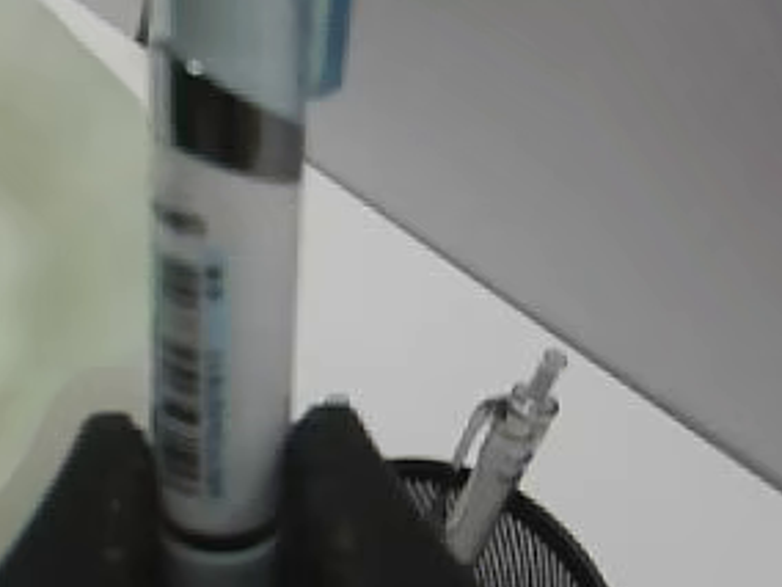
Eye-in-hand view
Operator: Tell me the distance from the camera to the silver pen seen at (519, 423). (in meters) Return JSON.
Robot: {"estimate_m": 0.287}
